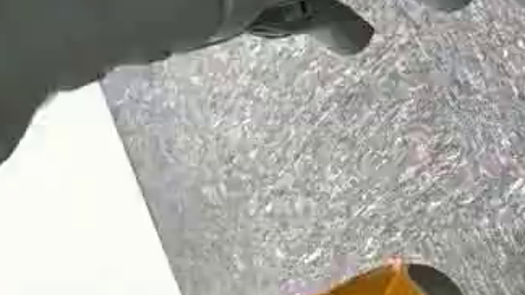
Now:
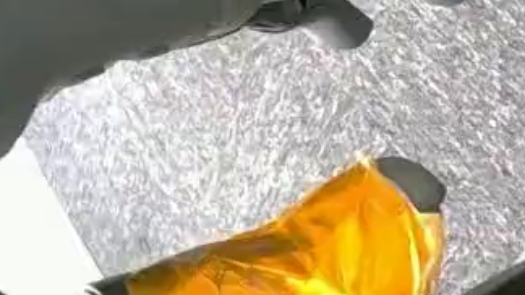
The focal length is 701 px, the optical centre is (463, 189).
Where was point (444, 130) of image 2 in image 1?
[468, 40]
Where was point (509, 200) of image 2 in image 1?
[517, 126]
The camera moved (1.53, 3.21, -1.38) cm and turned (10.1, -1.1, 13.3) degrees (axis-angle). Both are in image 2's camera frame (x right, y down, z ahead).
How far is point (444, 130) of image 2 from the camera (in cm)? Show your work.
Same point in image 1: (468, 40)
Lens distortion: small
Without the rotation = (468, 40) rotated by (-10.1, 1.1, -13.3) degrees = (462, 166)
Disparity in y = 166 - 130 = 36 px
Pixels from centre = 166 - 189 = -23 px
Depth = (focal length * move down - pixels from centre * move ahead) / disparity = (701 * 3.21 - (-23) * (-1.38)) / 36 = (2250.21 - 31.74) / 36 = 2218.47 / 36 = 61.6 cm
